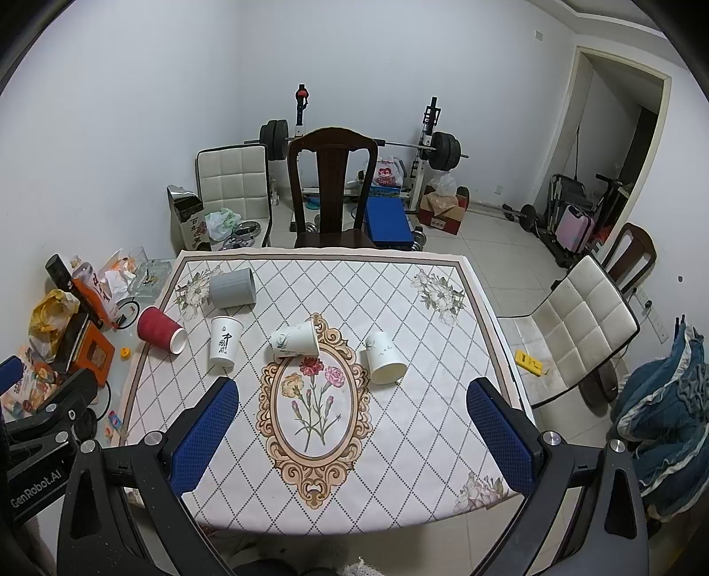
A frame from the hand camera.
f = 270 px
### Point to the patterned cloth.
[399, 465]

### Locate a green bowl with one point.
I don't see the green bowl anywhere in the frame.

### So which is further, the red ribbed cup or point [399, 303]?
point [399, 303]

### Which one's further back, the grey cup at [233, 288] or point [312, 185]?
point [312, 185]

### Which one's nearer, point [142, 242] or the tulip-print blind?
I'd need a view that shows the tulip-print blind, and this one doesn't.

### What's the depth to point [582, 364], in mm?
774 millimetres

